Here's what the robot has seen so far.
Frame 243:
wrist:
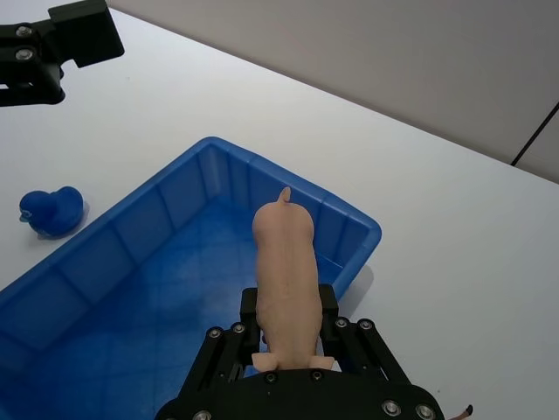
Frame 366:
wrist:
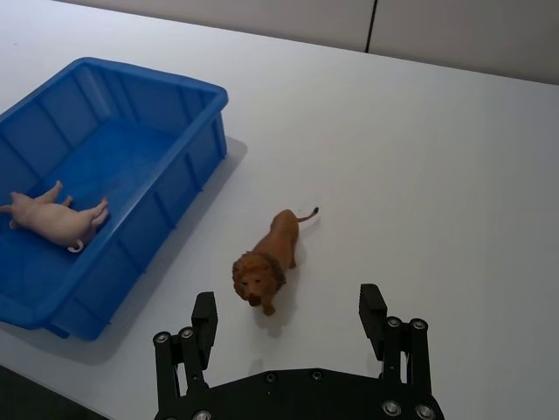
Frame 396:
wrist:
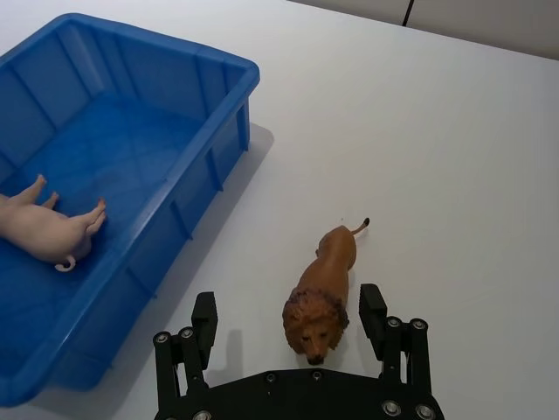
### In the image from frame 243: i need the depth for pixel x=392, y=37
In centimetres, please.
41.0 cm.

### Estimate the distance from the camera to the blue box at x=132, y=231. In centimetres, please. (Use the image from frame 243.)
28.0 cm.

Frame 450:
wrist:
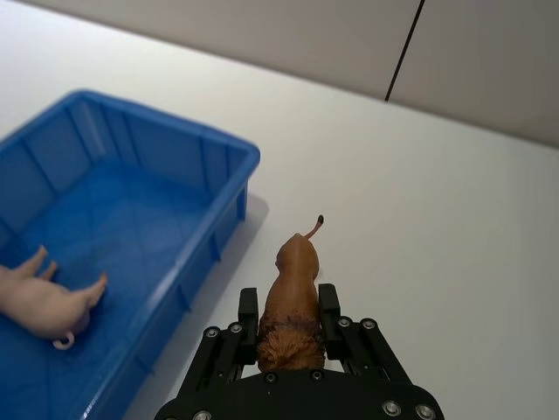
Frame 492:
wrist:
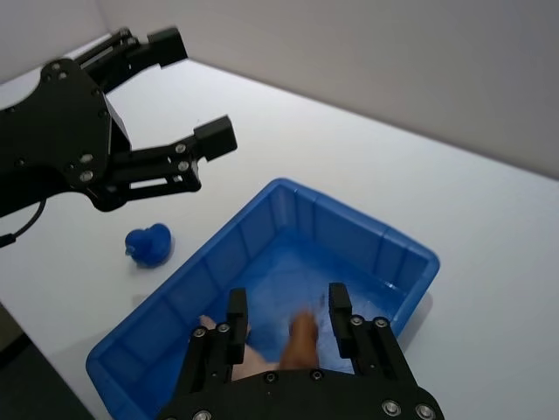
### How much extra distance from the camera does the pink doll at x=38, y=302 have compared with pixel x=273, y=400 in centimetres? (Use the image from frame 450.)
11.6 cm.

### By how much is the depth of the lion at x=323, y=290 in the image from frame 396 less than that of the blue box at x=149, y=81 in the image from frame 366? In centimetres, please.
16.4 cm.

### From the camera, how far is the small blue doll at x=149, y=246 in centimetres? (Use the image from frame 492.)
37.9 cm.

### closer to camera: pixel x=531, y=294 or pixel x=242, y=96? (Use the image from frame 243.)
Pixel x=531, y=294.

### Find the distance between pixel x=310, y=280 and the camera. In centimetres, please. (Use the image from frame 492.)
35.9 cm.

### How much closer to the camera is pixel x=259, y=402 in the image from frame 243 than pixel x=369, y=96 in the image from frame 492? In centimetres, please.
42.3 cm.

